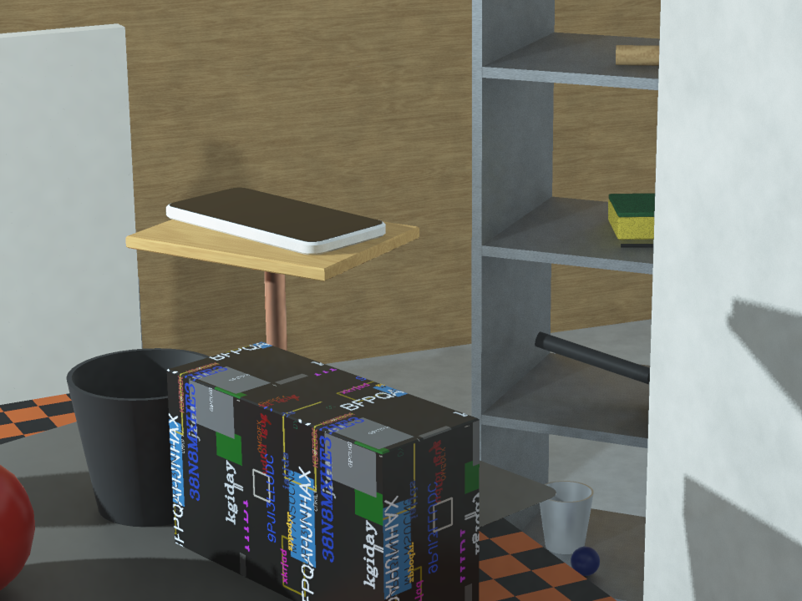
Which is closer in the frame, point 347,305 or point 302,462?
point 302,462

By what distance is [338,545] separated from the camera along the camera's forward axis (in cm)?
99.2

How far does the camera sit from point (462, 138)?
166.92 inches

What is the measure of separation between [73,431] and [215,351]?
2.90 m

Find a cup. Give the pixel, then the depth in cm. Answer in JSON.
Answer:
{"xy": [128, 431], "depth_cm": 109.7}

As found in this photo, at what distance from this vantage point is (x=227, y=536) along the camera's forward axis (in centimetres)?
106.3

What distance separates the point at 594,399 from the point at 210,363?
5.341 ft

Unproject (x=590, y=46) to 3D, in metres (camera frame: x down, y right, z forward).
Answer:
(-0.336, 0.250, 2.602)

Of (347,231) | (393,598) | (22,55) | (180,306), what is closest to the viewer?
(393,598)

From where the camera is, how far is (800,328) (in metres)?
1.39

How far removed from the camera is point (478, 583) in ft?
3.35

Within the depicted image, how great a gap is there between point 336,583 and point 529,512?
1.86m

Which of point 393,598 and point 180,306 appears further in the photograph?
point 180,306

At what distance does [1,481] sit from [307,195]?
314.1 cm

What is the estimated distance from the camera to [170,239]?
1.23 m

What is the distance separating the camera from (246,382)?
3.442ft

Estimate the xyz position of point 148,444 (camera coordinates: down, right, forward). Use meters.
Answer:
(0.080, -0.141, 1.101)

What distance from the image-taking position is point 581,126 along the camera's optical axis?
433.8 centimetres
